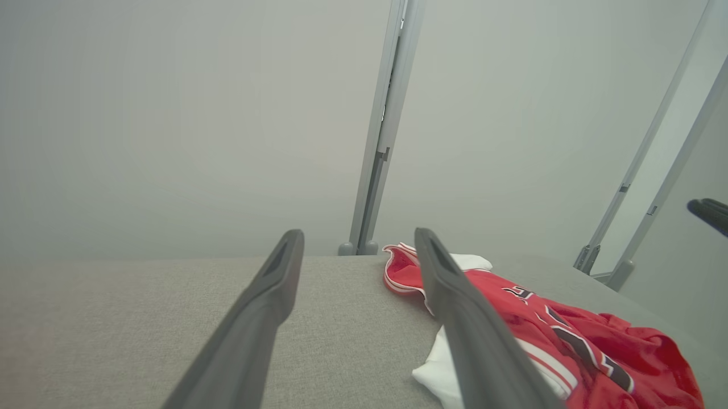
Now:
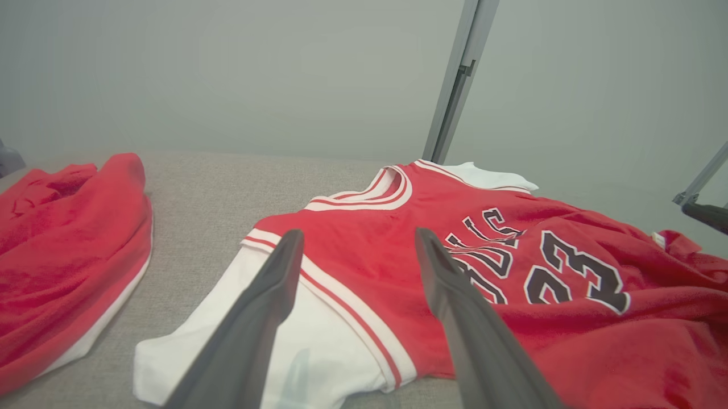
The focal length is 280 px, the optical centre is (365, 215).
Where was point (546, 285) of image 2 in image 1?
out of view
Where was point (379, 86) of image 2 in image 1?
[299, 172]
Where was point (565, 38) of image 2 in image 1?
[465, 127]
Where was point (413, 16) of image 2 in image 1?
[327, 110]
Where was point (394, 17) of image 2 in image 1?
[309, 112]
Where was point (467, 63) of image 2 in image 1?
[383, 150]
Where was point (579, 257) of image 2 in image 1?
hidden
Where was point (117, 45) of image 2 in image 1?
out of view
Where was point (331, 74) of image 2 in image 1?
[247, 162]
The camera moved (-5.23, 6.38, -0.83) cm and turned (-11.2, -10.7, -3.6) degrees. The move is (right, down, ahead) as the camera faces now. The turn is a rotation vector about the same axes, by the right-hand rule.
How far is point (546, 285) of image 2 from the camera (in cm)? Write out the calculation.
Same point in image 1: out of view, so can't triangulate
Depth by eye ~ 21.5 cm
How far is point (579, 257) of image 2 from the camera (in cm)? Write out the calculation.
Same point in image 1: hidden, so can't triangulate
Depth by eye ~ 24.0 cm
